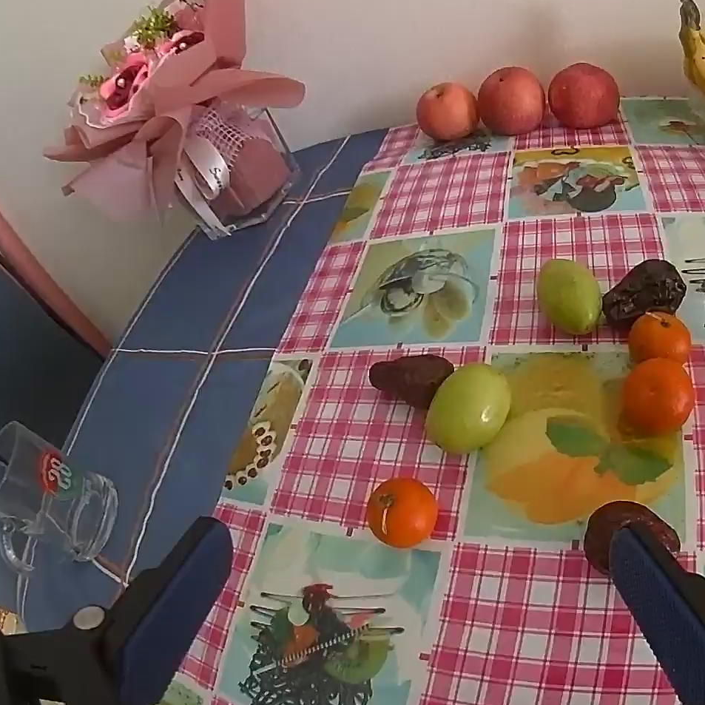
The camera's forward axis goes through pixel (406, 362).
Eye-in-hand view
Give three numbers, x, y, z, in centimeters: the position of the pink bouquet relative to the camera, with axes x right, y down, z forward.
-24.0, -24.3, 32.5
